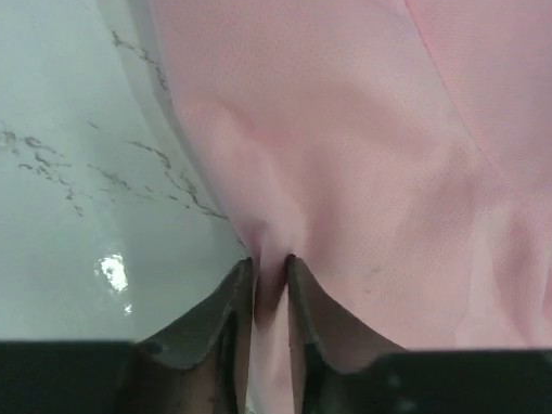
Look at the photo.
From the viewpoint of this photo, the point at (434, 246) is 0.15 m away.
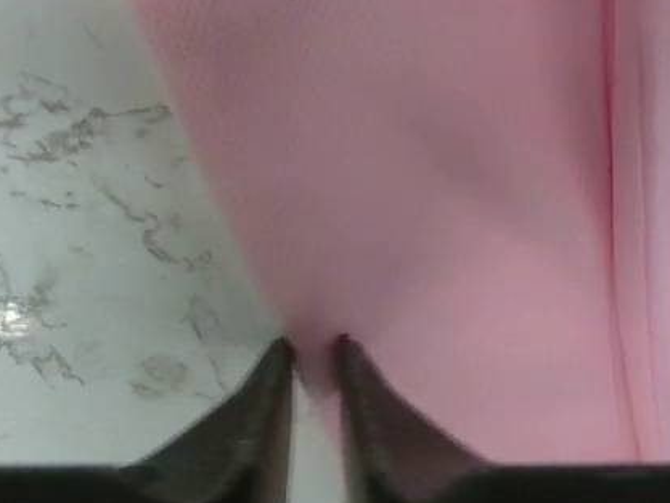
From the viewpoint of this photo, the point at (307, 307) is 0.15 m away.
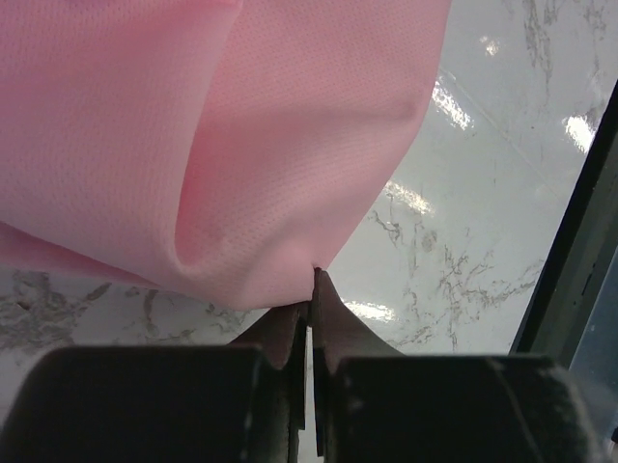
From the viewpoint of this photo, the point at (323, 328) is 0.09 m away.
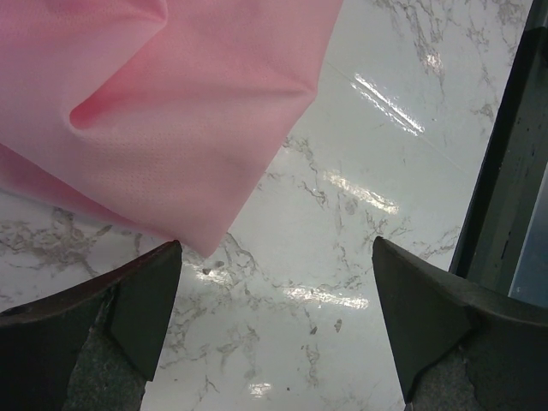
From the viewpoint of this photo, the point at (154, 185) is 0.12 m away.
